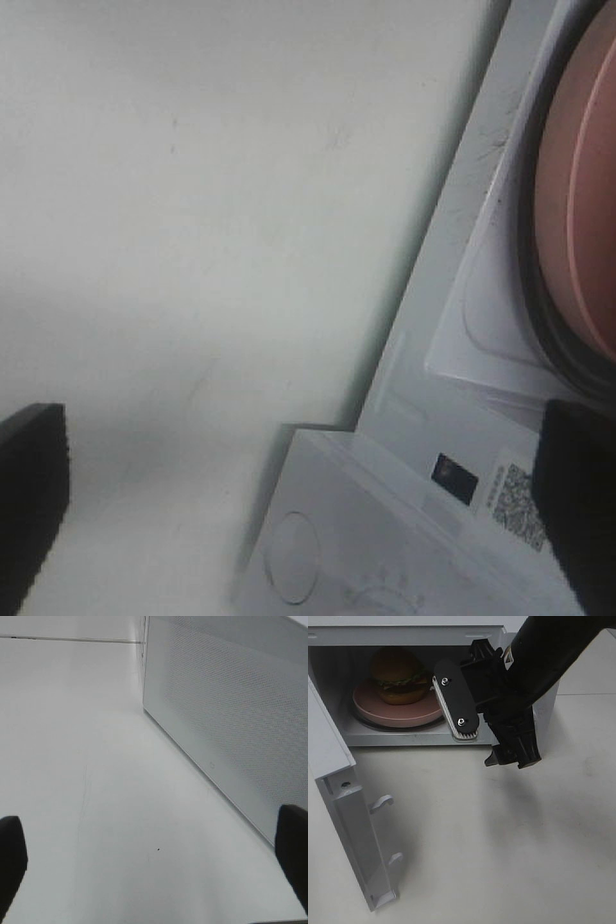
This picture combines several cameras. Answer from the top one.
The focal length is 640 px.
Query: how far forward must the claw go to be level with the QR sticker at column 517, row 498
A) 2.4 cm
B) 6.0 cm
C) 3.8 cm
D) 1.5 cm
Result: B)
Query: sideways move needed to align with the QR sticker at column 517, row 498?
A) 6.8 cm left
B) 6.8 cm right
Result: B)
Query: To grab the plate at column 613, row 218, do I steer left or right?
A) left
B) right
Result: B)
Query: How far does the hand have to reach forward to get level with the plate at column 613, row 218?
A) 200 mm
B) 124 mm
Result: A)
